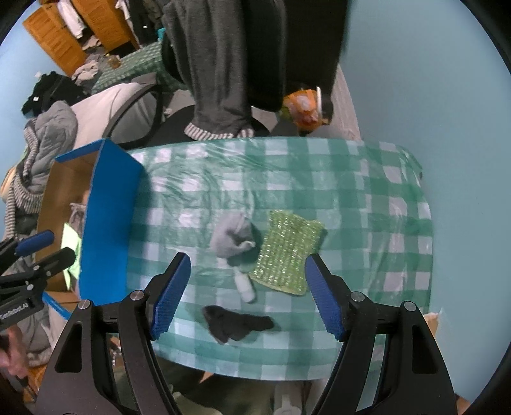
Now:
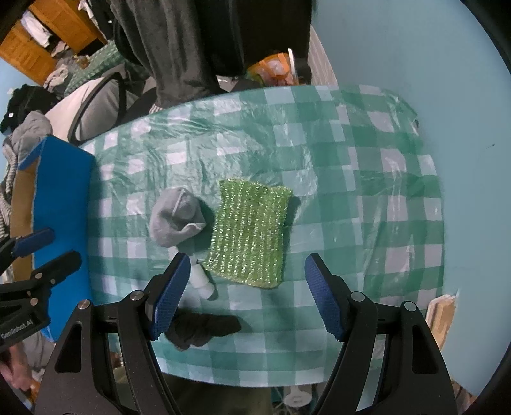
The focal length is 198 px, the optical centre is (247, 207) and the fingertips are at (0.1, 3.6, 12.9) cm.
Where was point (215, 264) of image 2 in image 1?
[260, 274]
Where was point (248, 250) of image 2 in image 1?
[287, 265]
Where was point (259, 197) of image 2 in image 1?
[300, 227]
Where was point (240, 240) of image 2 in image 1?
[282, 257]
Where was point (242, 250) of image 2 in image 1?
[283, 265]
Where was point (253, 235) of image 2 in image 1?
[293, 255]
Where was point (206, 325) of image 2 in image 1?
[246, 323]
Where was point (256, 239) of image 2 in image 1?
[295, 258]
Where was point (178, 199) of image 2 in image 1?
[240, 221]
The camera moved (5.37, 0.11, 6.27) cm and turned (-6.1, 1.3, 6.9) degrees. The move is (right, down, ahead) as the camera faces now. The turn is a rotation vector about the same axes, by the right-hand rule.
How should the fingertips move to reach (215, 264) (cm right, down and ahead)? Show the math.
Match in image 1: (260, 274)
Lens distortion: small
Without the rotation = (260, 274) rotated by (6.1, -1.3, -6.9) degrees = (262, 250)
Disparity in x = 262 - 215 = 47 px
Pixels from centre = 262 - 247 = 15 px
Depth = (focal length × move right - pixels from centre × move ahead) / disparity = (198 × 5.37 - 15 × 6.27) / 47 = (1063.26 - 94.05) / 47 = 969.21 / 47 = 20.6 cm
Right of the camera ≈ -3.4 cm
Down from the camera ≈ 6.2 cm
From the fingertips = (right, down, depth) - fingertips = (-3.4, 6.2, 20.6) - (0.1, 3.6, 12.9) = (-3.5, 2.6, 7.7) cm
Would the fingertips close on that exact spot? no
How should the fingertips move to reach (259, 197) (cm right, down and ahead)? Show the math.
Match in image 1: (300, 227)
Lens distortion: small
Without the rotation = (300, 227) rotated by (6.1, -1.3, -6.9) degrees = (296, 200)
Disparity in x = 296 - 259 = 37 px
Pixels from centre = 296 - 247 = 49 px
Depth = (focal length × move right - pixels from centre × move ahead) / disparity = (198 × 5.37 - 49 × 6.27) / 37 = (1063.26 - 307.23) / 37 = 756.03 / 37 = 20.4 cm
Right of the camera = (x - centre x) × depth / focal length = (259 - 247) × 20.4 / 198 = 1.2 cm
Down from the camera = (y - centre y) × depth / focal length = (197 - 207) × 20.4 / 198 = -1.0 cm
From the fingertips = (right, down, depth) - fingertips = (1.2, -1.0, 20.4) - (0.1, 3.6, 12.9) = (1.1, -4.6, 7.5) cm
Would the fingertips close on that exact spot? no
